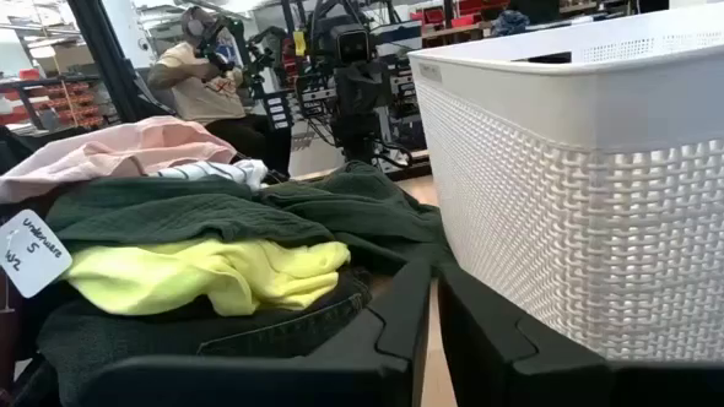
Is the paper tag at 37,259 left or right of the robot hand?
left

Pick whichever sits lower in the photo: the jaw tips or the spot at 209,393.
the spot at 209,393

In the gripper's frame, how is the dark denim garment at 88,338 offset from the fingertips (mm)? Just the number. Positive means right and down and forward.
(-198, 98, 106)

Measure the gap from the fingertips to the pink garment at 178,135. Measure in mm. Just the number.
378

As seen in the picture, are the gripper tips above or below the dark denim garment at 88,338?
above

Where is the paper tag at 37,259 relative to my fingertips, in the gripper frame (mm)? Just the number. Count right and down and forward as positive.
(-234, 54, 128)

